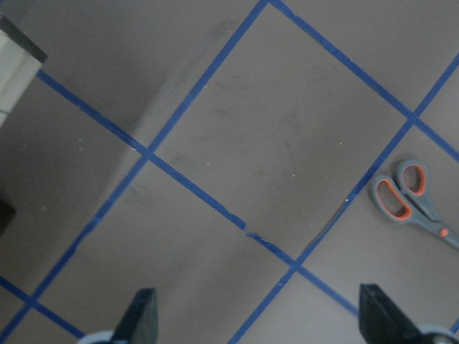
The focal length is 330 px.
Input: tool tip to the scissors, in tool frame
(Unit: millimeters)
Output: To get to the scissors: 213 millimeters to the right, 3 millimeters up and 265 millimeters forward.
